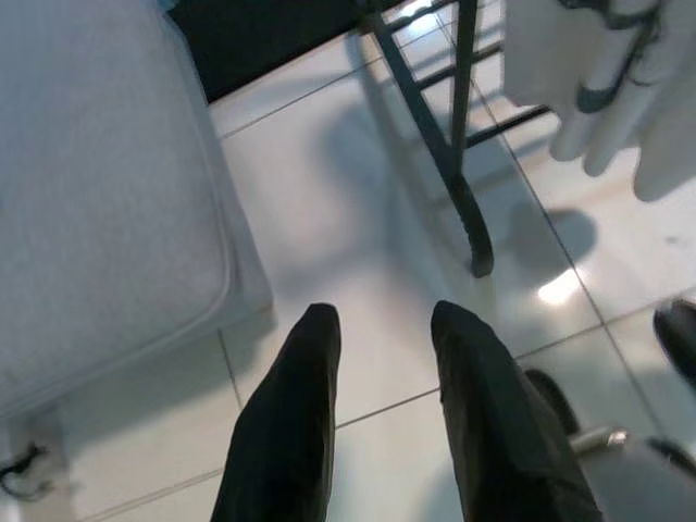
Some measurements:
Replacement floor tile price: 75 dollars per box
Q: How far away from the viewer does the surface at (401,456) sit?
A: 61.5 cm
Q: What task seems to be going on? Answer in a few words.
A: Moving across a room
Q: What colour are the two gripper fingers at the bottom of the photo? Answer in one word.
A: Black
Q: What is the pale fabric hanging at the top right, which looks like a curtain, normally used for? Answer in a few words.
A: Covering a window
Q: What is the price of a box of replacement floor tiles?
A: A box of replacement floor tiles costs 75 dollars.
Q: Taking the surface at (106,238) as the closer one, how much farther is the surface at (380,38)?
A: 23.6 cm
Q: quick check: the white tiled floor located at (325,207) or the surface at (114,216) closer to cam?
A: the surface at (114,216)
